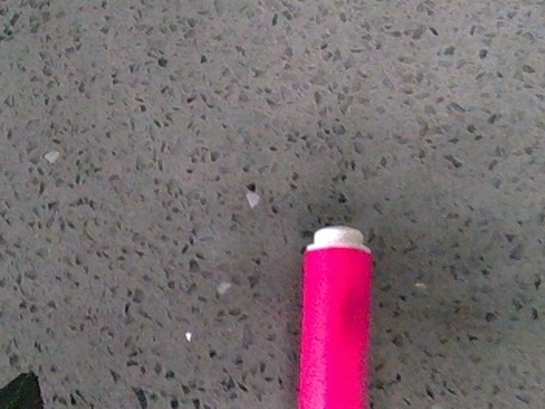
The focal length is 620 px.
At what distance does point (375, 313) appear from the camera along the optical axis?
145mm

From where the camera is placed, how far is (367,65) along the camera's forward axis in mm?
163

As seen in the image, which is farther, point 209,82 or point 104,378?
point 209,82

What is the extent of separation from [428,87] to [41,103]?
0.327 ft

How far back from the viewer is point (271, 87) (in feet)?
0.529

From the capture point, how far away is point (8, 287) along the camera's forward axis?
0.147 meters

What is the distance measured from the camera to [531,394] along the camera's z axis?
141mm

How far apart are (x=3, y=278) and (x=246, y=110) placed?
7.4 cm

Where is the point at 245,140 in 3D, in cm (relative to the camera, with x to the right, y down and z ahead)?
(-0.7, -1.6, 15.7)

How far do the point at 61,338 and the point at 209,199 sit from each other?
49 mm

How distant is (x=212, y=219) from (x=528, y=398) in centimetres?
8.5

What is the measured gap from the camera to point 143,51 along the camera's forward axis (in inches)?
6.45

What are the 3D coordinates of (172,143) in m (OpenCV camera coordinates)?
(-0.025, -0.015, 0.157)

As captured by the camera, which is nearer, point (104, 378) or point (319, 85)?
point (104, 378)

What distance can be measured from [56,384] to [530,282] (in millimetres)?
115

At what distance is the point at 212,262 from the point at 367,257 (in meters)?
0.037

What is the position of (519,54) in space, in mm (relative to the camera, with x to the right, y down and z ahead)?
(63, -38, 164)

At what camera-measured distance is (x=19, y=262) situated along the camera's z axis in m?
0.149

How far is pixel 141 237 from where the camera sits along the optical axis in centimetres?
15.0

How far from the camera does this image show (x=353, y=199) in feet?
0.502
